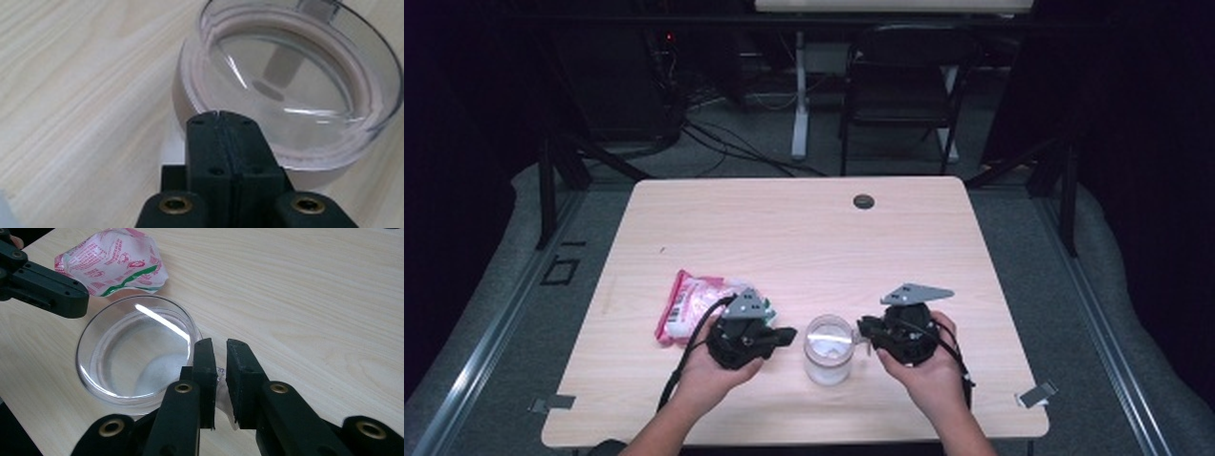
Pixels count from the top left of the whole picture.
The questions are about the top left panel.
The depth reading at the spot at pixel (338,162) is 14 cm.
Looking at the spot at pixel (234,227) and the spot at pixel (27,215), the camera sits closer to the spot at pixel (234,227).
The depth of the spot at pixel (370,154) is 26 cm.
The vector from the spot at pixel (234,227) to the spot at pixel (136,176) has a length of 14 cm.
